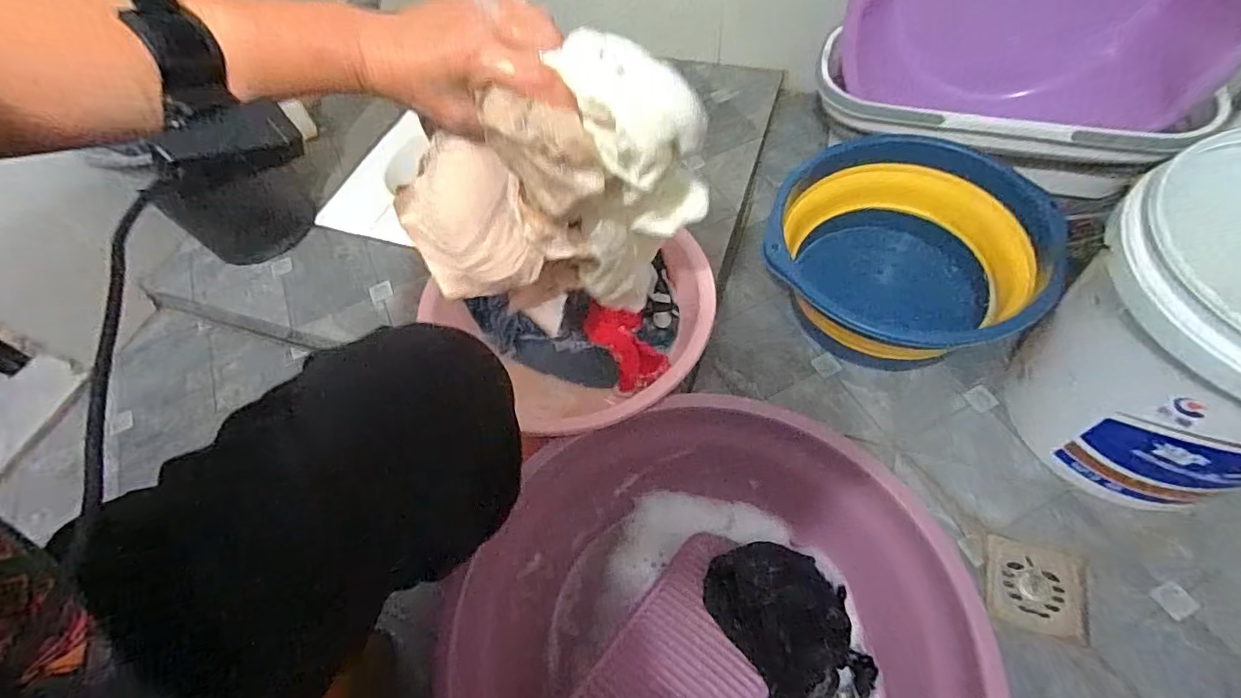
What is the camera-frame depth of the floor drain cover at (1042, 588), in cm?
66.5
